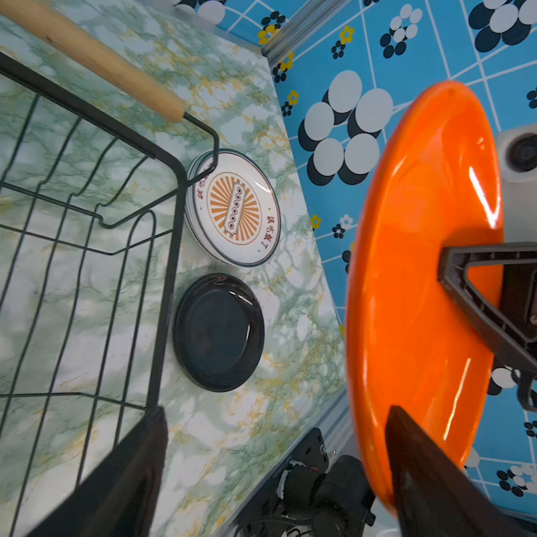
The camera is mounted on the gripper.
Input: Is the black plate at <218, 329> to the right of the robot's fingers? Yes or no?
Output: No.
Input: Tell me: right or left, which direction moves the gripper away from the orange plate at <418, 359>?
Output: left
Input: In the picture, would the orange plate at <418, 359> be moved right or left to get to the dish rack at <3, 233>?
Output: left
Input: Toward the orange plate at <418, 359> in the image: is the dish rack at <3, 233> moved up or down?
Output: down
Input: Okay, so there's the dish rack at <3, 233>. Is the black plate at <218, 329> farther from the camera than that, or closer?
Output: farther
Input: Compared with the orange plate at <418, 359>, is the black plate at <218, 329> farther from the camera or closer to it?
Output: farther
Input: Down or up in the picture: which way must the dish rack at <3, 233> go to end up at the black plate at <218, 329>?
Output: down
